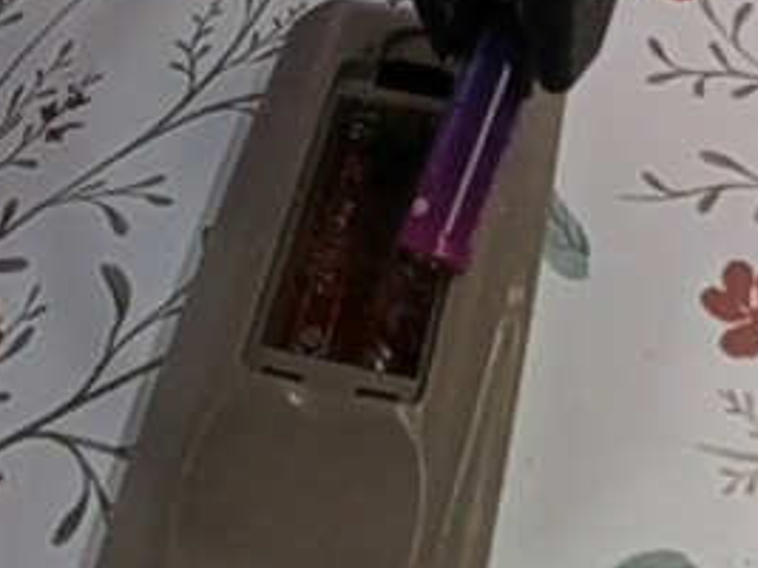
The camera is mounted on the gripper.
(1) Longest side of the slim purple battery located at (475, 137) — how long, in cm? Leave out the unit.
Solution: 3.1
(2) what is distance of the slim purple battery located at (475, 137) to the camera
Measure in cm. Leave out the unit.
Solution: 12.2
